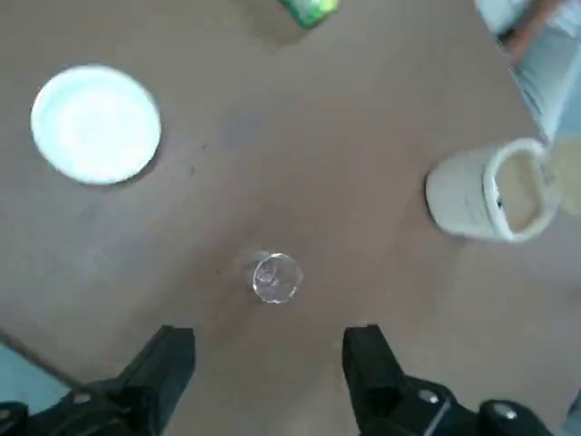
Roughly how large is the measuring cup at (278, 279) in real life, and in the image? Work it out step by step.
True span ≈ 8.1 cm
Edge pixels: (253, 257), (294, 293)
Span in pixels = √((294 − 253)² + (293 − 257)²) = 55 px
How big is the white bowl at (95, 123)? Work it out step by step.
True span ≈ 12.5 cm
Edge pixels: (53, 167), (138, 82)
Span in pixels = √((138 − 53)² + (167 − 82)²) = 120 px
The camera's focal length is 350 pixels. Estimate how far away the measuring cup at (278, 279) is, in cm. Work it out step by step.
Distance from the camera = focal length × true span / span in pixels = 350 × 8.1 / 55 = 51.5 cm
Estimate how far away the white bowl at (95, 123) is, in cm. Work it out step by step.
Distance from the camera = focal length × true span / span in pixels = 350 × 12.5 / 120 = 36.5 cm
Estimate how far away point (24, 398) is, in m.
0.382
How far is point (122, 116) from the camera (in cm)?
40.9
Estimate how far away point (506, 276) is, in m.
0.672
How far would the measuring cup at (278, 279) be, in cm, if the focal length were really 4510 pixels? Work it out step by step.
Distance from the camera = focal length × true span / span in pixels = 4510 × 8.1 / 55 = 664.2 cm
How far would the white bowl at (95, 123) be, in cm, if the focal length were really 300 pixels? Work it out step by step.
Distance from the camera = focal length × true span / span in pixels = 300 × 12.5 / 120 = 31.2 cm
